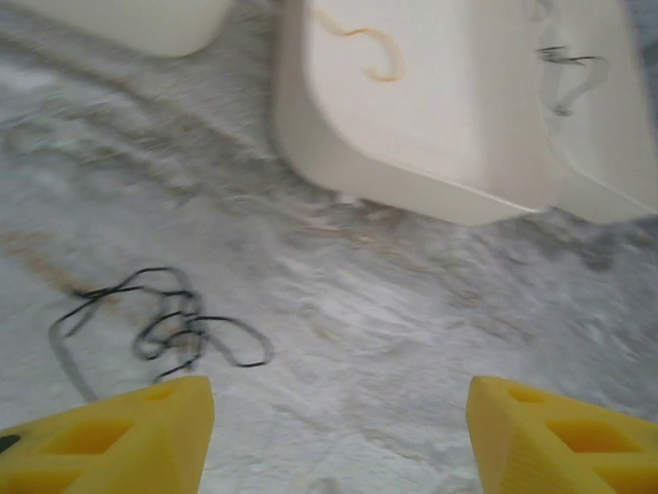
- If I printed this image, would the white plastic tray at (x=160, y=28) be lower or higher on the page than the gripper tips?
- In the image, the white plastic tray at (x=160, y=28) appears higher than the gripper tips.
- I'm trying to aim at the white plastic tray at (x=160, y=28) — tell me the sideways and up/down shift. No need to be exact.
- 11 centimetres left and 9 centimetres up.
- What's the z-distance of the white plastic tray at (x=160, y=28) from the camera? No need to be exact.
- The depth is 23 centimetres.
